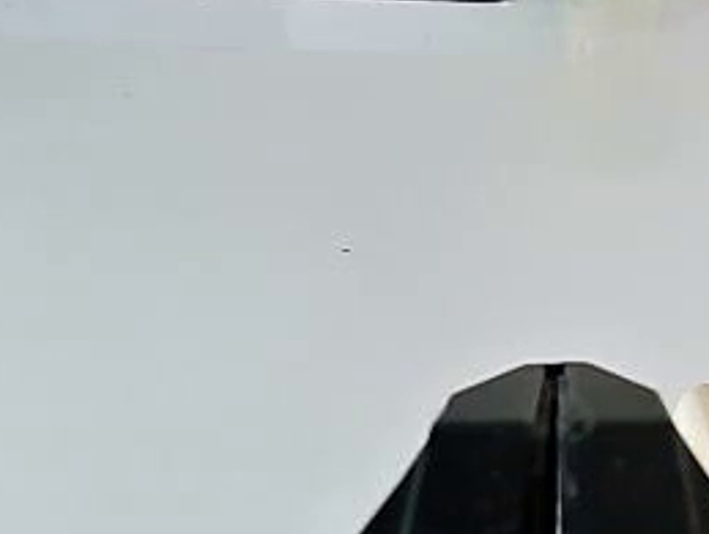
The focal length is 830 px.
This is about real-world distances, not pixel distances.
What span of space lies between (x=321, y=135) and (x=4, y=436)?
0.191 meters

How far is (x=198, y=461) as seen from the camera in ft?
0.729

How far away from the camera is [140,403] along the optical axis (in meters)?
0.243

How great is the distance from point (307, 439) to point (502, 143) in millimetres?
193

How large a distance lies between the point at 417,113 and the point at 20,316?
0.195 meters

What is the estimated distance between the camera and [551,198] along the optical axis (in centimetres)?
32.6

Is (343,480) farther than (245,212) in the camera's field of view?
No

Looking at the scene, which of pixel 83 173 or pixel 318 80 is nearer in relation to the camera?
pixel 83 173

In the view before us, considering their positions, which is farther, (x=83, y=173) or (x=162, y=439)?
(x=83, y=173)

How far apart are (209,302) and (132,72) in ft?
0.683

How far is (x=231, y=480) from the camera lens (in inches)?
8.49

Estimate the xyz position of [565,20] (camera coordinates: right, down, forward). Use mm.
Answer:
(130, -153, 511)

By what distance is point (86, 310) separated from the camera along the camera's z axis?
0.282 metres

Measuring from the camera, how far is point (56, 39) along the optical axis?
0.490 metres

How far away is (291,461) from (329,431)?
1.3cm

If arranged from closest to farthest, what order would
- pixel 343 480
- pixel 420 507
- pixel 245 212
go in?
pixel 420 507 → pixel 343 480 → pixel 245 212

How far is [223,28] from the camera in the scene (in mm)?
501

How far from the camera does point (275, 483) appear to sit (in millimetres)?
213

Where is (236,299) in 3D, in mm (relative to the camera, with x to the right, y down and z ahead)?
(-36, 11, 281)

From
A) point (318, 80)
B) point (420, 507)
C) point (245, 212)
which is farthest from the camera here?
point (318, 80)

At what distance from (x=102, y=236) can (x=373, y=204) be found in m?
0.094

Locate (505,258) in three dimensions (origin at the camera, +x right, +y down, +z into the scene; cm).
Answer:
(5.3, -0.3, 29.1)

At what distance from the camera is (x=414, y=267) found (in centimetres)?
28.9
